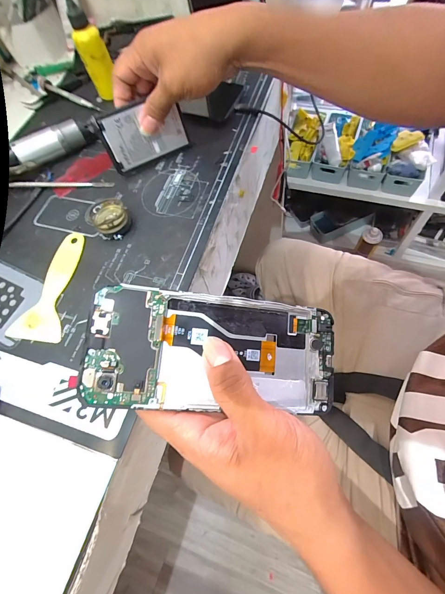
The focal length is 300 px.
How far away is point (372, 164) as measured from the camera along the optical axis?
33.89 inches

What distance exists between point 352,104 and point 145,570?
3.698 feet

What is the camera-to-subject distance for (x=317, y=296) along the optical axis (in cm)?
50.6

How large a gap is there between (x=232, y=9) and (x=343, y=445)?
0.501 meters

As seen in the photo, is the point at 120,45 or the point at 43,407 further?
the point at 120,45

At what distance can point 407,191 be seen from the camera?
33.83 inches

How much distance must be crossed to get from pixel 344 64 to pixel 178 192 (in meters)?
0.210

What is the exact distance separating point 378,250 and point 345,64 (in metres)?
0.960

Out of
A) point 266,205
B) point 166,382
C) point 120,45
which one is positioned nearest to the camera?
point 166,382

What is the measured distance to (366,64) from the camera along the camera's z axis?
0.936 feet

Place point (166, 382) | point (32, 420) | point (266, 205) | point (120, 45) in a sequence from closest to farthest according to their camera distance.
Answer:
point (166, 382) → point (32, 420) → point (120, 45) → point (266, 205)

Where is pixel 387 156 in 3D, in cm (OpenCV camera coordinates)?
(49.5, -42.0, 87.0)

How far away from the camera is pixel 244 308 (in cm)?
20.3

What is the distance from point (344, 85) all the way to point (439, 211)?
2.565 feet

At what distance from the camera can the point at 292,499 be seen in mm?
152

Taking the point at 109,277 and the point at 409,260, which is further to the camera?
the point at 409,260

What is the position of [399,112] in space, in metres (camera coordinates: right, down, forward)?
(0.190, -0.197, 0.310)

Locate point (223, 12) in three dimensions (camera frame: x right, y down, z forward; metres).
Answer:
(0.001, -0.253, 0.269)

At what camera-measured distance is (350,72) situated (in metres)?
0.291

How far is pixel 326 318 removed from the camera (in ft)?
0.696

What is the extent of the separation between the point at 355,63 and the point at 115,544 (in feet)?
1.663

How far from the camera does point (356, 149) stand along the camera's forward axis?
2.829ft

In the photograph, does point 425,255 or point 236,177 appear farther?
point 425,255
